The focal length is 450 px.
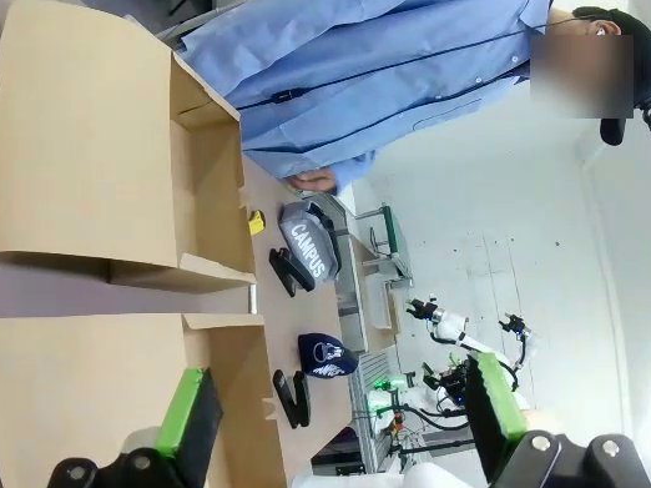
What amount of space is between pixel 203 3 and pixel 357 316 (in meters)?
1.989

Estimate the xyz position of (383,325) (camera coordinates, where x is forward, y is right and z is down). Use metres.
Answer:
(2.429, 0.315, 0.442)

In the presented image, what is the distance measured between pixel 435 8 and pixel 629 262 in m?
3.349

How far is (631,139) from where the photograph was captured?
279.0 cm

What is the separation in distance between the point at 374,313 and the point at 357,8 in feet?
6.040

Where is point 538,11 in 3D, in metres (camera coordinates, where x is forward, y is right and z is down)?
(0.662, 0.371, -0.409)

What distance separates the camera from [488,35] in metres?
0.679

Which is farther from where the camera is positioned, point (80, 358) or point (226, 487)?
point (226, 487)

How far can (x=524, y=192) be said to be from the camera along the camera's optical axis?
371.6 cm

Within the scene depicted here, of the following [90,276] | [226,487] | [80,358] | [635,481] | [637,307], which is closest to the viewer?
[635,481]

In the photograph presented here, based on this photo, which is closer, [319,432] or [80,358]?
[80,358]

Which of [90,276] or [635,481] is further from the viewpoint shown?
[90,276]

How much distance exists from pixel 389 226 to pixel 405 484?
4.863 ft

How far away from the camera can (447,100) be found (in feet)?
2.604

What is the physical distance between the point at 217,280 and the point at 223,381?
0.584 ft

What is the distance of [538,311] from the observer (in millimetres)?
3489

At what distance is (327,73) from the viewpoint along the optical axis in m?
0.731

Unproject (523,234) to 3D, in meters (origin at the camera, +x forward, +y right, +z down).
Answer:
(3.645, 1.698, -0.087)

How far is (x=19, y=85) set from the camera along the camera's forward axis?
0.267 meters

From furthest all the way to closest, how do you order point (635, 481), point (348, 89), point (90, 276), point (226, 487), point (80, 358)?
point (348, 89) > point (226, 487) > point (90, 276) > point (80, 358) > point (635, 481)

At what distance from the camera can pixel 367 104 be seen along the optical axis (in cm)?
77.3

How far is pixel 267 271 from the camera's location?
813 millimetres

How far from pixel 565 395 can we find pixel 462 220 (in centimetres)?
176.4
